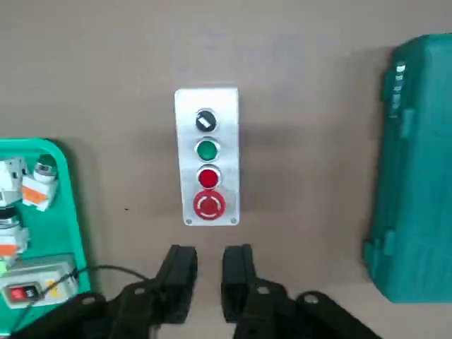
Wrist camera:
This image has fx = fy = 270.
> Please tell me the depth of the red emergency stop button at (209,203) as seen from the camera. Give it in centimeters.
32.4 cm.
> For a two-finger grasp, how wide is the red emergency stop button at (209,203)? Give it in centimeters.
3.8 cm.
